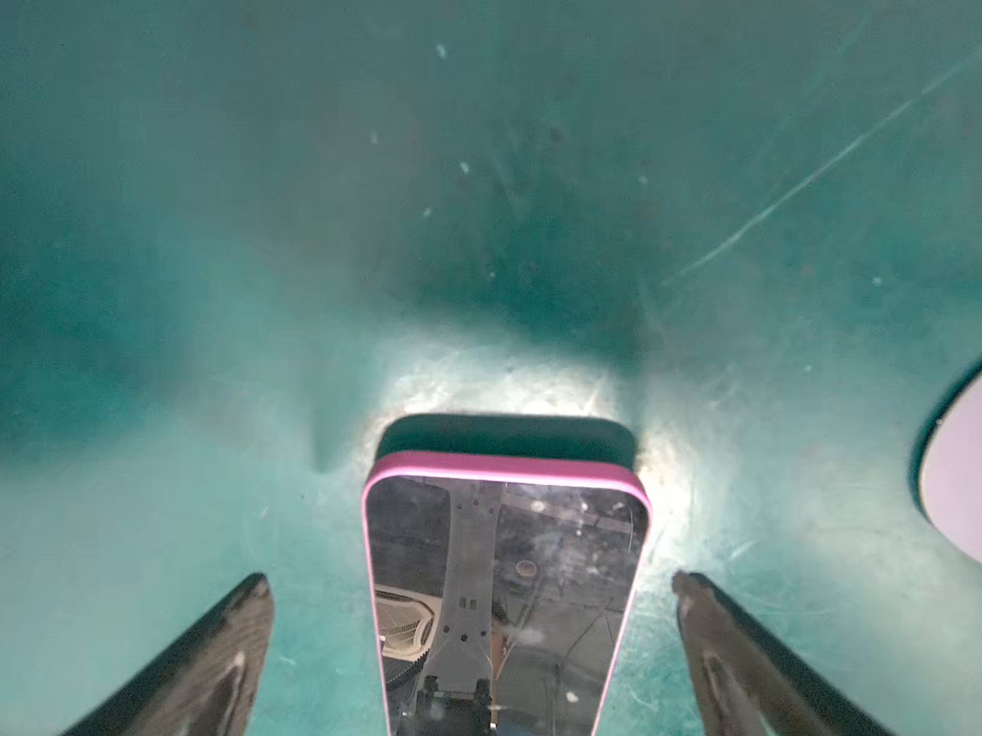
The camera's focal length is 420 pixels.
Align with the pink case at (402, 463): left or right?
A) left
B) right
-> A) left
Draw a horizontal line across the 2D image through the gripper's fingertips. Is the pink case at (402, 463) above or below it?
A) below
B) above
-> B) above
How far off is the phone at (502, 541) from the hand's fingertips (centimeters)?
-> 1.7 cm.
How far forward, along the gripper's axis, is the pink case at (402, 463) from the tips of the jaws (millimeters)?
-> 17 mm.
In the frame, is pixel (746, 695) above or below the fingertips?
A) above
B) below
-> B) below
